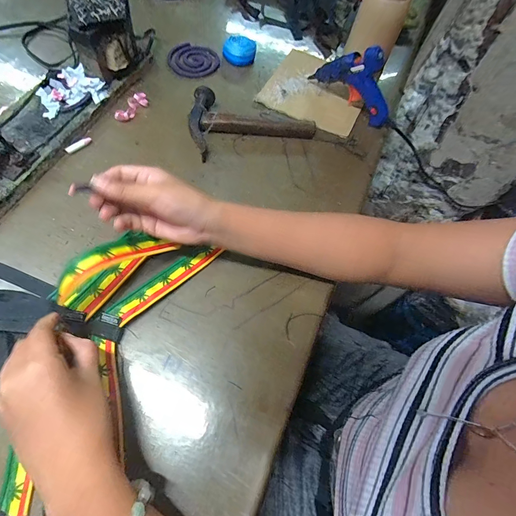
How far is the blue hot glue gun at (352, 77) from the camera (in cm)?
46.7
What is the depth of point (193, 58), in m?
0.55
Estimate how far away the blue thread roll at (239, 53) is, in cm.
53.9
